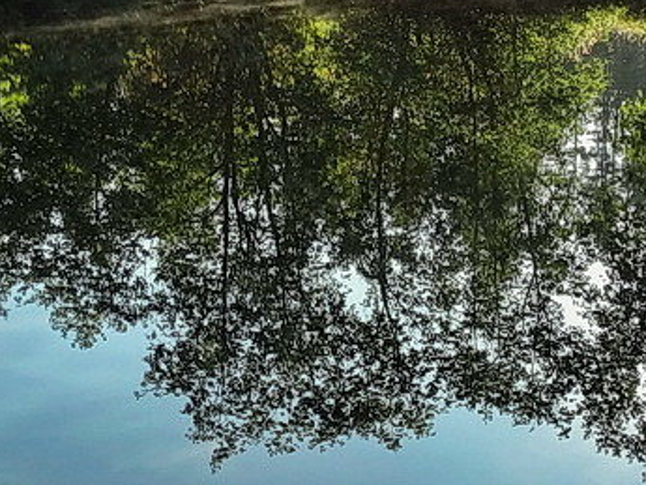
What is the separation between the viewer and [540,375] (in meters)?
5.74

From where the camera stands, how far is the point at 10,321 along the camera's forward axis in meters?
6.61

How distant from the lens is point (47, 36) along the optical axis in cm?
1799

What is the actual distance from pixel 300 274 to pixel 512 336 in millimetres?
1500

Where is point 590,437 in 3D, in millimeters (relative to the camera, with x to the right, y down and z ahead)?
(1115, 804, 5098)

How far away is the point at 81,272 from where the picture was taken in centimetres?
731

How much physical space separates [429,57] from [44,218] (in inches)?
303

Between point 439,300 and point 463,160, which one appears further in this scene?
point 463,160

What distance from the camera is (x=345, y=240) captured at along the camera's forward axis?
782 centimetres

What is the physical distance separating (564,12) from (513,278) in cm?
1399

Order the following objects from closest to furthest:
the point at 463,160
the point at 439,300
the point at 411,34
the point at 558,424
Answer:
the point at 558,424 < the point at 439,300 < the point at 463,160 < the point at 411,34

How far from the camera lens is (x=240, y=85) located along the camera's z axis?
44.1 ft

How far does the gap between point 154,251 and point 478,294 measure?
2058 mm

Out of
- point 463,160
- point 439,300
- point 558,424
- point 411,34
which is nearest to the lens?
point 558,424

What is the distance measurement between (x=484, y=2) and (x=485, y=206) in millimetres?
13629

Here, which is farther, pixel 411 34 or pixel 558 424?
pixel 411 34

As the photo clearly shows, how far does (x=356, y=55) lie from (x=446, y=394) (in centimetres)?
1025

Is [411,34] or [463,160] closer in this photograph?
[463,160]

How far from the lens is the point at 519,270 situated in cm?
723

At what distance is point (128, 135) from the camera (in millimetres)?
10948

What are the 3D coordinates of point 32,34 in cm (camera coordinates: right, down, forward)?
(-423, -307, 1826)

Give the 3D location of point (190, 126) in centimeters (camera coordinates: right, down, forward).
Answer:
(-120, -107, 1133)

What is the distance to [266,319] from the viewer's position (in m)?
6.55
